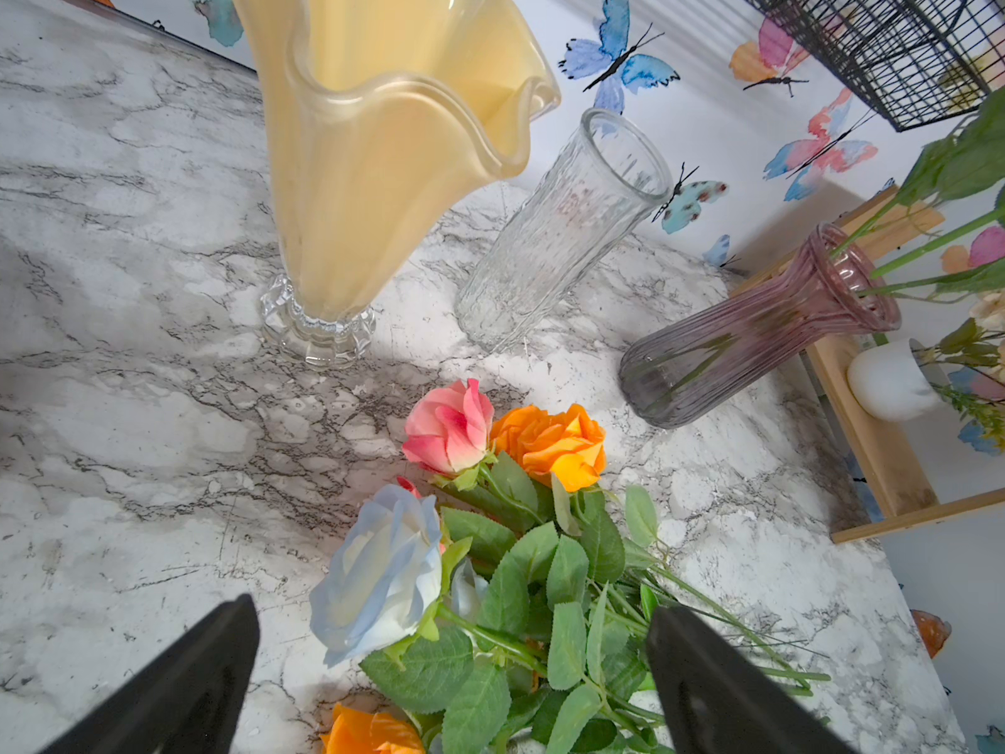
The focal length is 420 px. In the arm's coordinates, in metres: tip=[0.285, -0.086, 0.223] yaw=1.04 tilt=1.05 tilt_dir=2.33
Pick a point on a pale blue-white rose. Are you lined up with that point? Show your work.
Pale blue-white rose: at (377, 573)
Where the gripper would land if it went straight down: (341, 632)
Offset right in the image: about 0.013 m
Offset up in the image: about 0.021 m
Image right, in the arm's axes = (cos(yaw), sin(yaw)) = (cos(1.04), sin(1.04)) = (0.506, 0.862)
Image up, in the arm's axes = (-sin(yaw), cos(yaw)) = (-0.862, 0.506)
Move = offset right * image right + offset up * image up = 0.013 * (0.506, 0.862) + 0.021 * (-0.862, 0.506) = (-0.012, 0.022) m
New position = tip + move = (0.285, -0.086) + (-0.012, 0.022) = (0.273, -0.064) m
Distance to move = sqrt((-0.012)^2 + 0.022^2) = 0.025 m
Lined up (within 0.02 m)? 0.025 >= 0.02, so no
